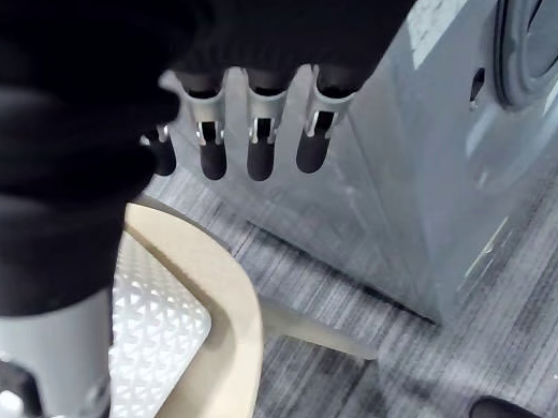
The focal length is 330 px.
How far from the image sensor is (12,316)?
0.172 ft

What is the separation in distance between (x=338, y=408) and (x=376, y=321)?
174 millimetres

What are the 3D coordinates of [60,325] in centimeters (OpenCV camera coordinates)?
(-4.0, 2.1, 5.7)

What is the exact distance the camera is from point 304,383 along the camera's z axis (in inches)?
24.50

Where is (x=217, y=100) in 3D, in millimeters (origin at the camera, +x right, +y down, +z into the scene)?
(-28, -49, 158)

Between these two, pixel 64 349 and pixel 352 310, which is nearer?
pixel 64 349

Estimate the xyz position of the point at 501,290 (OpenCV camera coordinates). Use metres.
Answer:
(0.374, 0.140, 0.585)

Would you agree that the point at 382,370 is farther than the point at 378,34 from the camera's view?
Yes

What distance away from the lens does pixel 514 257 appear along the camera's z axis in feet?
1.967

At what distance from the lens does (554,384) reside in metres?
0.520

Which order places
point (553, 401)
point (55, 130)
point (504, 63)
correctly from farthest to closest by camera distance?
point (553, 401) > point (504, 63) > point (55, 130)

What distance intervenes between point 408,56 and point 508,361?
0.571 m

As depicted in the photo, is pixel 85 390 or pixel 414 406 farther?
pixel 414 406

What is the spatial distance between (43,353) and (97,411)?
2.3 cm

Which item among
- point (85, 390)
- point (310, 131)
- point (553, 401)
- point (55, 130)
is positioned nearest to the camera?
point (55, 130)

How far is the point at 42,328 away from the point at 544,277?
0.715m

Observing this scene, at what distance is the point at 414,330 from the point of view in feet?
1.961

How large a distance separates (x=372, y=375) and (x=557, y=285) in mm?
332

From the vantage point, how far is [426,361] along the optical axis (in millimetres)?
575

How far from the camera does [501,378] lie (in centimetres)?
53.9

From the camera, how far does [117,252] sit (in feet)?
0.210

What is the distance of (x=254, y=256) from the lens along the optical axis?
0.750m

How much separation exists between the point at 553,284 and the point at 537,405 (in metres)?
0.193
